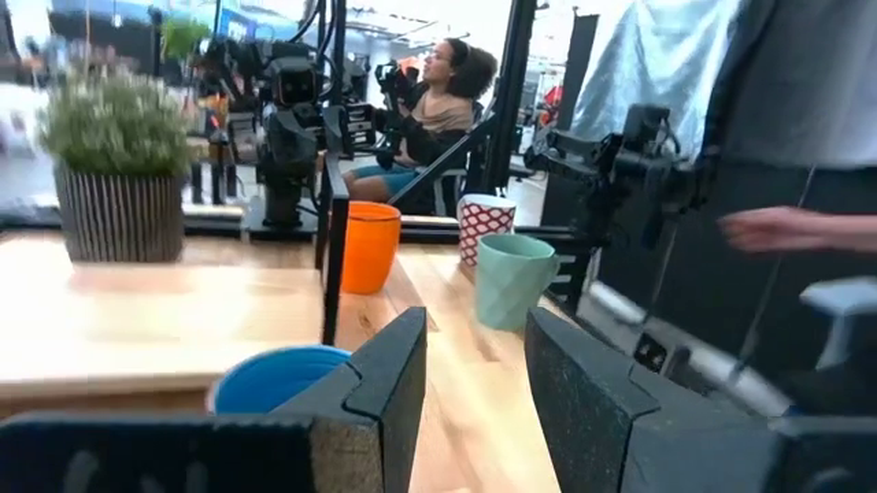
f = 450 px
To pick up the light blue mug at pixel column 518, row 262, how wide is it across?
~8.4 cm.

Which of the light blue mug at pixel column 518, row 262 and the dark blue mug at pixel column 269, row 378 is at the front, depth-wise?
The dark blue mug.

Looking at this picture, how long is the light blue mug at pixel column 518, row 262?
~12.0 cm.

